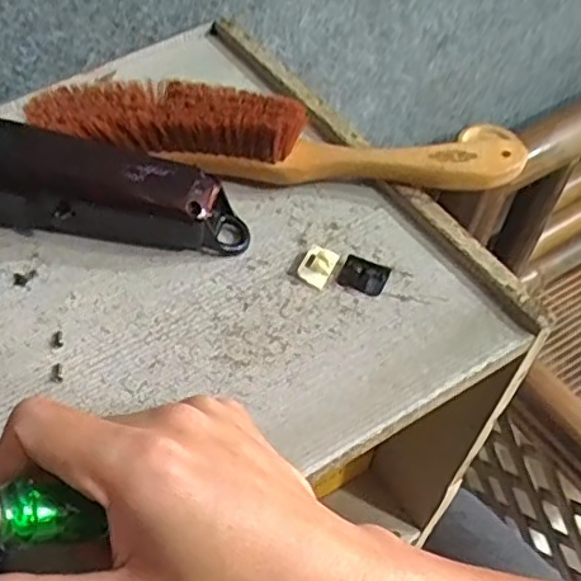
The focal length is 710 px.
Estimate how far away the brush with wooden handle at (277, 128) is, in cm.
38.6
